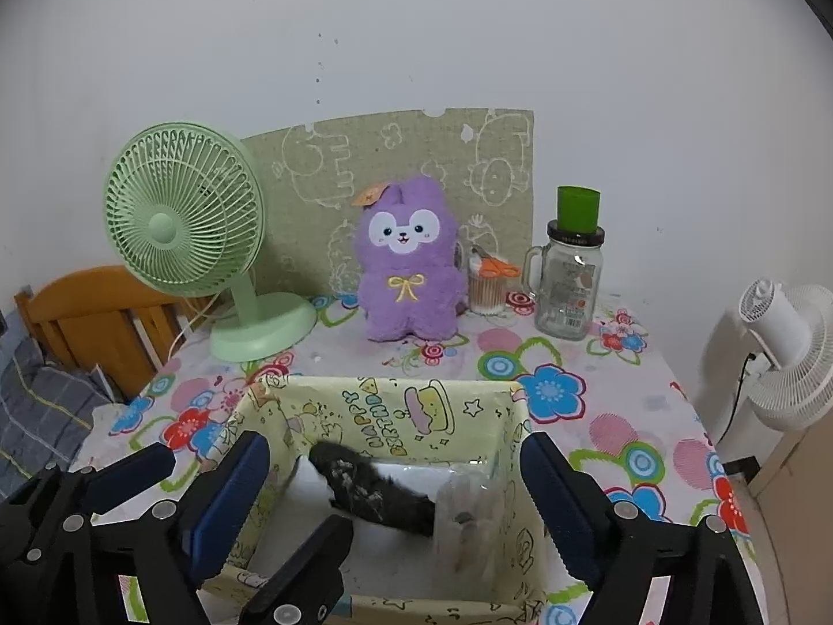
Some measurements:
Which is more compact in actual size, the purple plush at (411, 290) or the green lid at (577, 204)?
the green lid

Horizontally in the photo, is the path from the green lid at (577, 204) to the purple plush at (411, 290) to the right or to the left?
left

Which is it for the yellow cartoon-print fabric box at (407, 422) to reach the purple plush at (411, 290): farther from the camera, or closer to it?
farther

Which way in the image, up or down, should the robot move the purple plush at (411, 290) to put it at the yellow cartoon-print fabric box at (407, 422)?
down

